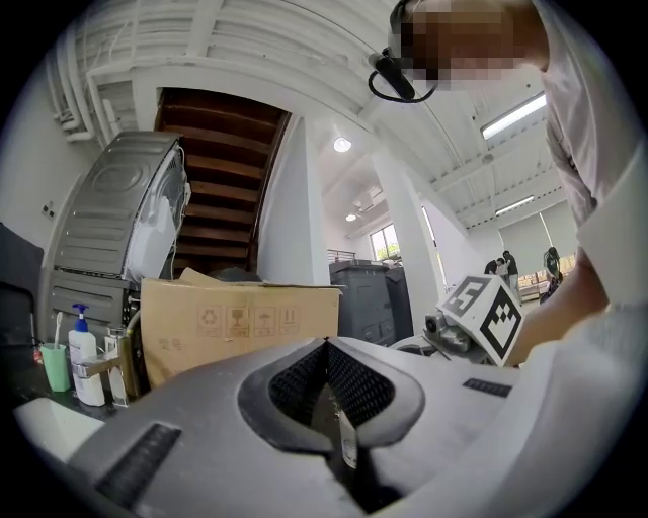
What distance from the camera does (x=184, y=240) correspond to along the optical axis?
5.564ft

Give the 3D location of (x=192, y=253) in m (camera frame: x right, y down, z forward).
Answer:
(-1.876, -0.066, 1.785)

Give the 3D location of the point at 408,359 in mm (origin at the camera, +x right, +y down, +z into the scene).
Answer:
(42, 51, 62)

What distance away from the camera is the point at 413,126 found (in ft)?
4.718

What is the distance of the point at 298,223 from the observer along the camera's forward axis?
3.133 feet

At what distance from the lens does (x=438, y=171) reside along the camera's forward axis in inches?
83.97

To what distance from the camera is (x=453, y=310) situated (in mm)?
135

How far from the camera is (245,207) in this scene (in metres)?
1.803

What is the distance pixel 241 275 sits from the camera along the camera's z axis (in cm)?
120.5

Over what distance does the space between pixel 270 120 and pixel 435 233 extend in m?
6.138

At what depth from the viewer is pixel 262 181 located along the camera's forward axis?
1.590 metres

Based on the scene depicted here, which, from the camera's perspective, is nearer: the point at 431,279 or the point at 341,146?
the point at 431,279

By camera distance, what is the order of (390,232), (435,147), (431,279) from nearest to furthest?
(431,279)
(435,147)
(390,232)

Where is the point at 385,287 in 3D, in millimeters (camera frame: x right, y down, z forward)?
(474, 233, 1130)

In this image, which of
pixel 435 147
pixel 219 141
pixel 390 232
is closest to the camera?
pixel 219 141

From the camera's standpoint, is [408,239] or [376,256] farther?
[376,256]

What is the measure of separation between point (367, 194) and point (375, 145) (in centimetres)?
139.6

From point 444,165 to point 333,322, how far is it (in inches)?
123.24

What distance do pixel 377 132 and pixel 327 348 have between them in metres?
2.203

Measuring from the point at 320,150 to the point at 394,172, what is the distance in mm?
1142

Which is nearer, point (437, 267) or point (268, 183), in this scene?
point (437, 267)

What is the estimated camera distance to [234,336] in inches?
11.37

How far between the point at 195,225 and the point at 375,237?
414.6 centimetres
